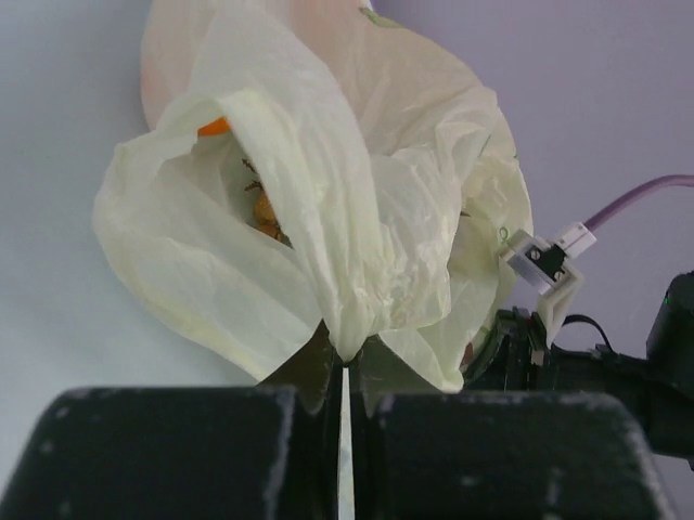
Query: Of the two, the spot at (620, 382) and the spot at (318, 171), which one is farther back?
Result: the spot at (620, 382)
Query: distance from camera to the spot at (643, 137)?
Result: 486 millimeters
Query: The plastic bag @ (325, 206) is how far from the camera?
Result: 119 millimeters
Query: What's the as-the-crow-flies distance from the spot at (654, 378) to the plastic bag @ (325, 206)?
Result: 252 millimeters
Query: Is it more than 70 millimeters from the camera to the spot at (283, 170)?
Result: yes
